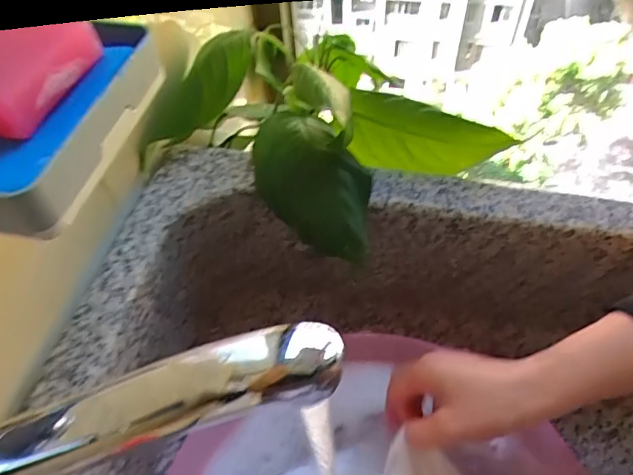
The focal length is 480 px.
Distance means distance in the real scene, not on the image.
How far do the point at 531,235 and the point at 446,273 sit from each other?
0.291ft

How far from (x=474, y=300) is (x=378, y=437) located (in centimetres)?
16.2

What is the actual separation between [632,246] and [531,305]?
0.360ft

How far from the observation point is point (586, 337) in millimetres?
326

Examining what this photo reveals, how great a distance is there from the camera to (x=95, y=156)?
0.728 feet

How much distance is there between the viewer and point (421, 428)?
1.153 ft

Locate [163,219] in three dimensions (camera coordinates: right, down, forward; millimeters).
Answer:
(-128, -15, 403)

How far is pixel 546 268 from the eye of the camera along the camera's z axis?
1.414 feet

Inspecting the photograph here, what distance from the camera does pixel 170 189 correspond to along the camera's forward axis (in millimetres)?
422

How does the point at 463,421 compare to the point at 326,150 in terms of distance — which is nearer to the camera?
the point at 463,421

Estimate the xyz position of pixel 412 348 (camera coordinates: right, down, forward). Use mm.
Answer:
(90, 104, 454)

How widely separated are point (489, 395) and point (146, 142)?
1.141 ft

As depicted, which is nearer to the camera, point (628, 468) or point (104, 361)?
point (104, 361)

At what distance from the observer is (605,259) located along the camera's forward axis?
1.347 ft

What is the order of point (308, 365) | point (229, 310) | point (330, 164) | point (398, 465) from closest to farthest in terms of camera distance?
1. point (308, 365)
2. point (398, 465)
3. point (330, 164)
4. point (229, 310)

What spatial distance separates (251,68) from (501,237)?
42.3 centimetres

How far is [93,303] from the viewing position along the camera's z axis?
1.164 feet

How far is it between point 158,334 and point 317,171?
0.191 meters

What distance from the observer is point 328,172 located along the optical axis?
1.342 feet

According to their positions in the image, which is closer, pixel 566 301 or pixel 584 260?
pixel 584 260

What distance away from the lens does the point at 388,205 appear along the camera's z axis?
0.411 m

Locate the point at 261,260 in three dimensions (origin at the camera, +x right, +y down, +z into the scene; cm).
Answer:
(-5.7, 2.3, 49.9)

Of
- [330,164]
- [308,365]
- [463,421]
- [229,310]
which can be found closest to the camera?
[308,365]
